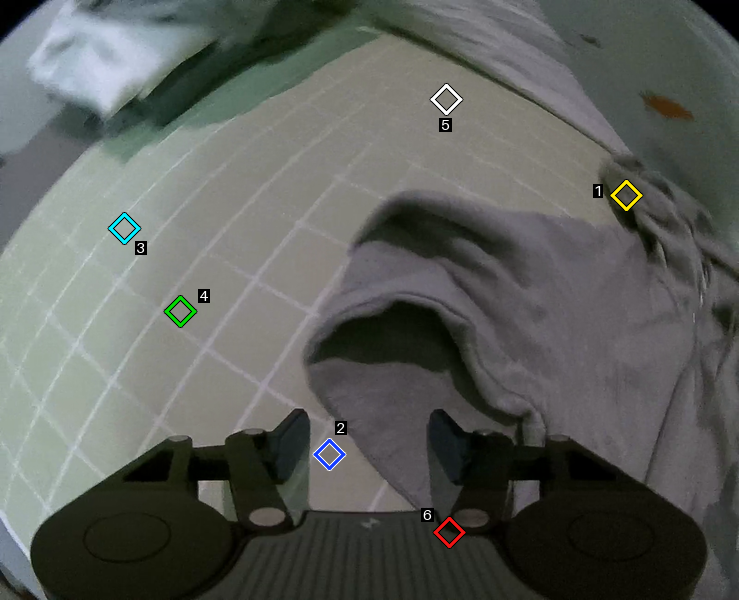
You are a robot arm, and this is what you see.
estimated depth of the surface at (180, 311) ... 17.0 cm
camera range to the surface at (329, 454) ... 15.8 cm
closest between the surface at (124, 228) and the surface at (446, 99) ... the surface at (124, 228)
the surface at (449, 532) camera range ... 5.5 cm
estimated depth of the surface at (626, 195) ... 23.4 cm
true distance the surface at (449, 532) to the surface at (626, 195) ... 32.5 cm
